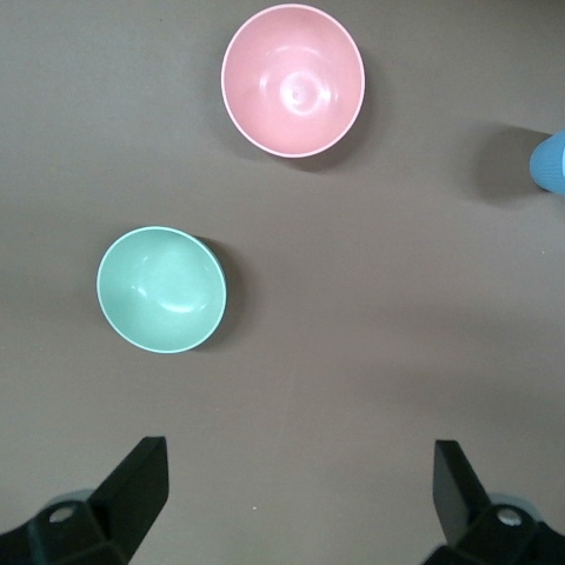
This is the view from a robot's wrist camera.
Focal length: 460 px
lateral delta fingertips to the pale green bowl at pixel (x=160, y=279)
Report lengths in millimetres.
left 185
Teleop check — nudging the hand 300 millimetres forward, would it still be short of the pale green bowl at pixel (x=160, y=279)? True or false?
True
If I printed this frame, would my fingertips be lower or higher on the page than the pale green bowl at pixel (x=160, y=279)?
Lower
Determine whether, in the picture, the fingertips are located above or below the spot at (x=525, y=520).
Above
